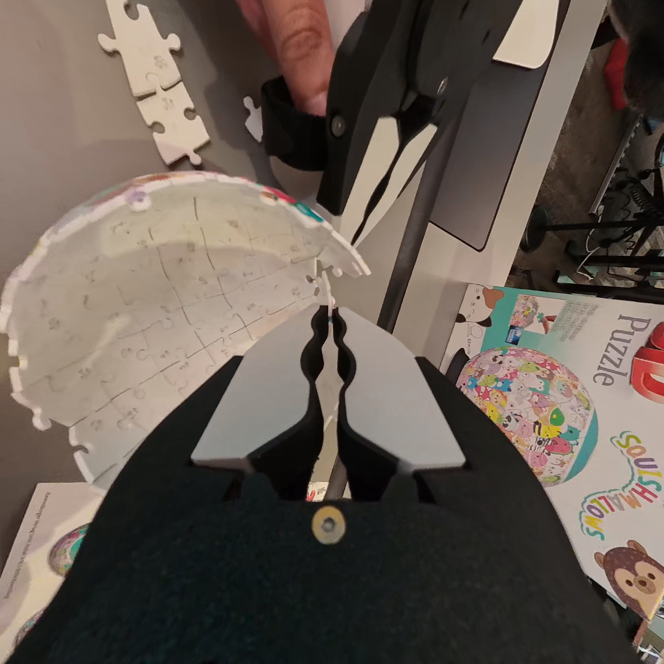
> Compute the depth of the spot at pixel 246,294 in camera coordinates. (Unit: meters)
Around 0.162 meters
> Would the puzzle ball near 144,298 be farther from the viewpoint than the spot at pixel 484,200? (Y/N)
N
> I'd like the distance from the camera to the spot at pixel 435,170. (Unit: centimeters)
Around 24.2 centimeters
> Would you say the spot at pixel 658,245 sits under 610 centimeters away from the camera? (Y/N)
Y
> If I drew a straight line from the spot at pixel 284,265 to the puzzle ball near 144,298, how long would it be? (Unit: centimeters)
Around 6.8 centimeters
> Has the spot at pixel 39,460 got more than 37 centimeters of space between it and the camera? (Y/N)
N
